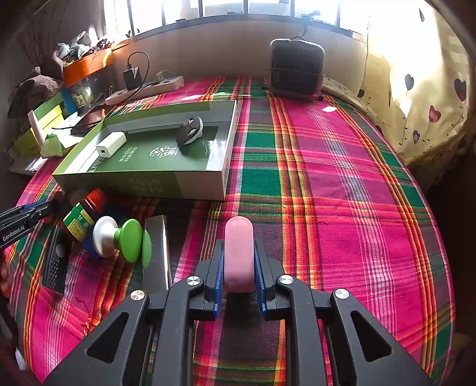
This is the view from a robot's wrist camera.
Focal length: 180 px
<question>distance from camera to the pink case seen at <239, 252>? I need it in cm. No need to be exact. Don't use digits.</question>
<answer>Ten centimetres.</answer>
<question>How about the pink case seen at <239, 252>, does it exceed 3.8 centimetres across? (yes/no)</question>
<answer>No.</answer>
